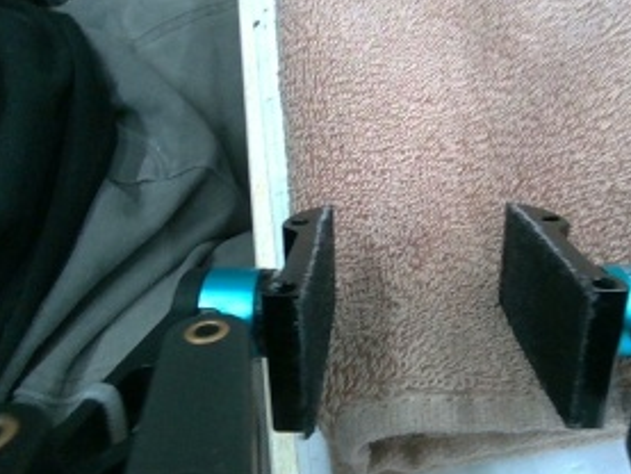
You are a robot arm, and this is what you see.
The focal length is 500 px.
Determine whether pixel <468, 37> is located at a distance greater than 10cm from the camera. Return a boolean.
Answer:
True
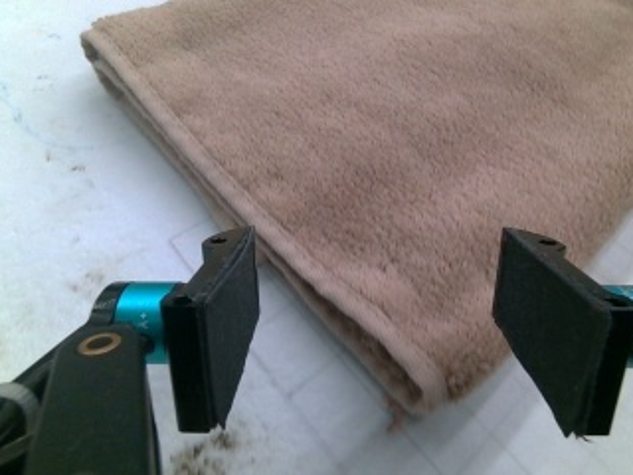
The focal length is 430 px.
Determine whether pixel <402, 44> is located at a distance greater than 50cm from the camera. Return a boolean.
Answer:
False
